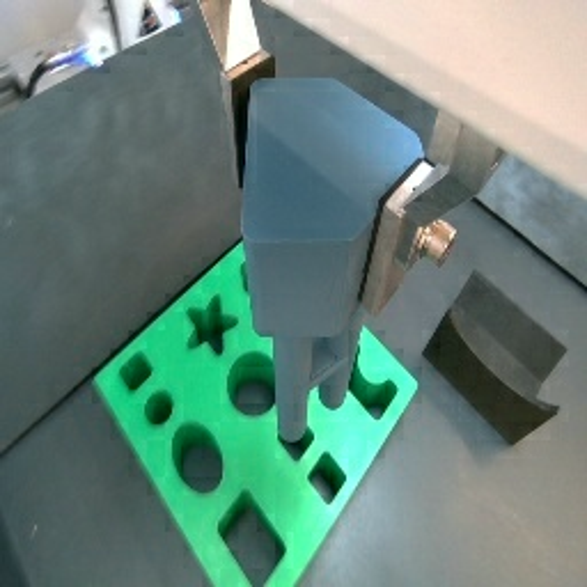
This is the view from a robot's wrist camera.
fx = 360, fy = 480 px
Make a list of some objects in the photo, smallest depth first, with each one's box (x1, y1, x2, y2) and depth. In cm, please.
- green shape sorting board: [96, 245, 415, 587]; 34.3 cm
- black curved block: [424, 273, 566, 445]; 43.7 cm

